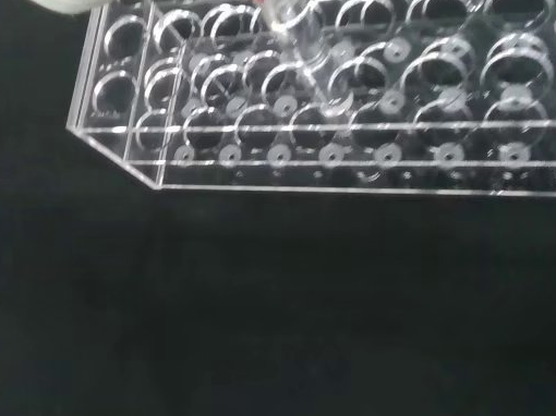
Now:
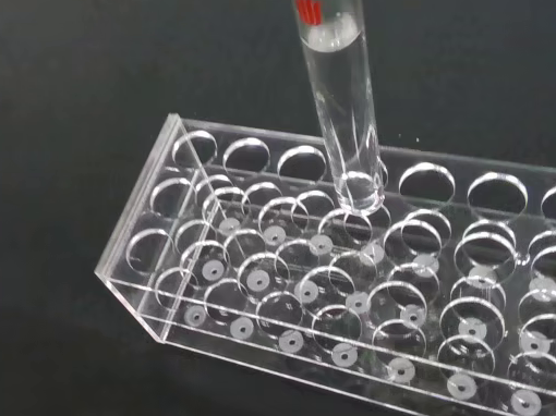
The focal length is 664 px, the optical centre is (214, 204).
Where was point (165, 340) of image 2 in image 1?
[161, 185]
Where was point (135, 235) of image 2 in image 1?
[98, 82]
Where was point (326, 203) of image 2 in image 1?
hidden
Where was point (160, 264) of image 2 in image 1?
[135, 109]
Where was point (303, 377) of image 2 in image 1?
[298, 185]
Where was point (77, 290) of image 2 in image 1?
[71, 161]
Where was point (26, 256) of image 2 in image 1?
[16, 142]
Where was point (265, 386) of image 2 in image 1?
[263, 203]
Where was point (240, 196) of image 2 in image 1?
[204, 30]
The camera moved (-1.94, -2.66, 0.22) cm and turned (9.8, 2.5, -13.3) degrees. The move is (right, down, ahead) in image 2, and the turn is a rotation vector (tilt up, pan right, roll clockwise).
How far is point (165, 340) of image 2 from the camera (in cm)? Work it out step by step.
Same point in image 1: (161, 185)
Lens distortion: small
Corrected for the turn = (161, 185) rotated by (-9.8, -2.5, 13.3) degrees = (124, 283)
Disparity in y = 283 - 340 = -57 px
Pixels from centre = 283 - 204 = 79 px
Depth = (focal length * move down - pixels from centre * move ahead) / disparity = (664 * (-2.66) - 79 * 0.22) / (-57) = (-1766.24 - 17.38) / (-57) = -1783.62 / (-57) = 31.3 cm
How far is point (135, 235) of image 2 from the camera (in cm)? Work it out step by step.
Same point in image 1: (98, 82)
Lens distortion: small
Corrected for the turn = (98, 82) rotated by (-9.8, -2.5, 13.3) degrees = (89, 169)
Disparity in y = 169 - 235 = -66 px
Pixels from centre = 169 - 204 = -35 px
Depth = (focal length * move down - pixels from centre * move ahead) / disparity = (664 * (-2.66) - (-35) * 0.22) / (-66) = (-1766.24 - (-7.7)) / (-66) = -1758.54 / (-66) = 26.6 cm
